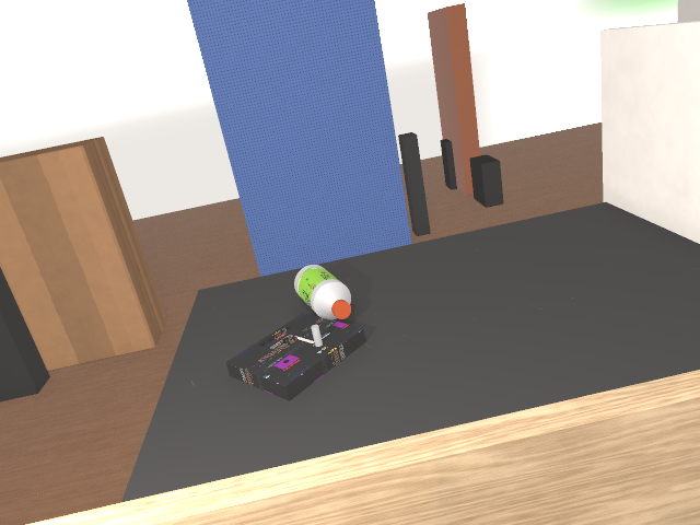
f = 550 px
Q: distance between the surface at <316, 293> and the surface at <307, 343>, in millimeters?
113

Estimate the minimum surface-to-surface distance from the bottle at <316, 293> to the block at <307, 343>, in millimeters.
8

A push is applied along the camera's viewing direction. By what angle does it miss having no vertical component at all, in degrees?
21

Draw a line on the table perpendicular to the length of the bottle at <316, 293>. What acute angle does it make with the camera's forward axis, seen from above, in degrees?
67

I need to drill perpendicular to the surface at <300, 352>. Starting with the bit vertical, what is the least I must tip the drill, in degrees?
0

